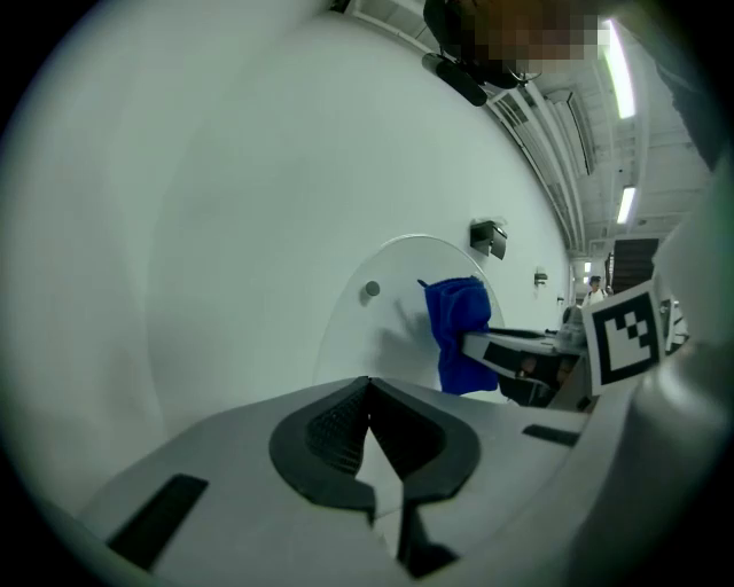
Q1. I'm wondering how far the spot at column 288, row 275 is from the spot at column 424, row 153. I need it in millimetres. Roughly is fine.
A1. 692 mm.

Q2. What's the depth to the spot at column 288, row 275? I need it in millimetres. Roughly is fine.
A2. 392 mm.

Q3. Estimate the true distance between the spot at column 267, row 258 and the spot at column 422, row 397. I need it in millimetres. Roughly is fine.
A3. 411 mm.

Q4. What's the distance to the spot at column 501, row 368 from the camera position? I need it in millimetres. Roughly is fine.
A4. 125 mm.

